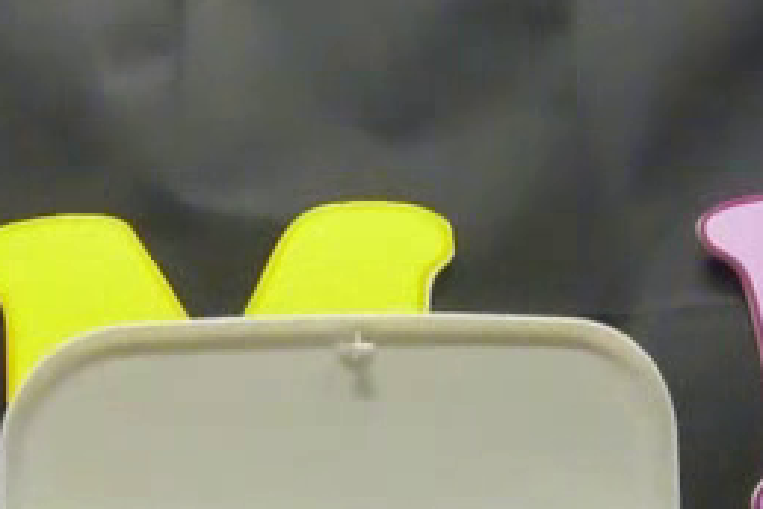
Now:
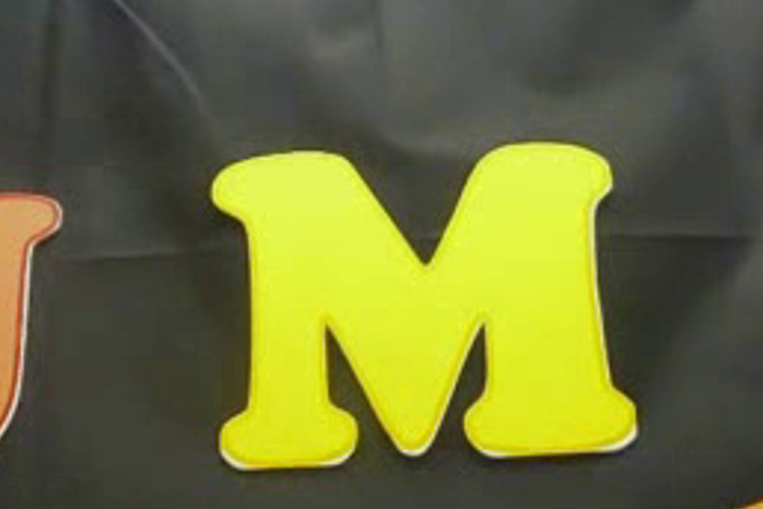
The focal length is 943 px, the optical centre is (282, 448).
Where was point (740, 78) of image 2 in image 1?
[620, 118]
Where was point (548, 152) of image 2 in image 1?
[378, 210]
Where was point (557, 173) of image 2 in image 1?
[387, 236]
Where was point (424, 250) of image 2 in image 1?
[215, 332]
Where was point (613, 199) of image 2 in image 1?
[454, 268]
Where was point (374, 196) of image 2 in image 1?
[156, 267]
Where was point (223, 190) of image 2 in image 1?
out of view
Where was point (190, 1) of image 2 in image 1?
out of view
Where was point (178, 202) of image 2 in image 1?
out of view
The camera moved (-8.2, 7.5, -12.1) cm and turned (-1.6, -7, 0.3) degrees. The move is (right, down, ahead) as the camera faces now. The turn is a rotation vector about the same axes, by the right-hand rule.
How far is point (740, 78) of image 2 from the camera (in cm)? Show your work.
Match in image 1: (620, 118)
Lens distortion: too large to triangulate
Depth by eye ≈ 71.5 cm
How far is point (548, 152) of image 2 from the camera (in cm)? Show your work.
Match in image 1: (378, 210)
Lens distortion: too large to triangulate
Depth by eye ≈ 71.0 cm
